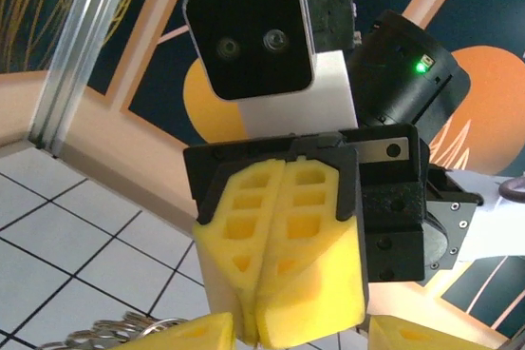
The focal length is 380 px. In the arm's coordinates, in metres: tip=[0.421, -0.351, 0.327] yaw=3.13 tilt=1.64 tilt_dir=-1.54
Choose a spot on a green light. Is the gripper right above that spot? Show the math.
Green light: pixel (420, 64)
Spot straight below the gripper: (301, 332)
Error right in the picture ≈ 0.026 m
Error up in the picture ≈ 0.142 m
Picture right, in the arm's axes = (cos(yaw), sin(yaw)) = (cos(3.13), sin(3.13)) = (-1.000, 0.012)
Picture up, in the arm's axes = (-sin(yaw), cos(yaw)) = (-0.012, -1.000)
Move = error right × picture right + error up × picture up = 0.026 × (-1.000, 0.012) + 0.142 × (-0.012, -1.000) = (-0.028, -0.142) m
Target = tip + move = (0.421, -0.351) + (-0.028, -0.142) = (0.393, -0.493) m
Distance to move = √((-0.028)² + (-0.142)²) = 0.145 m
Lined up (within 0.02 m)? 0.145 ≥ 0.02, so no
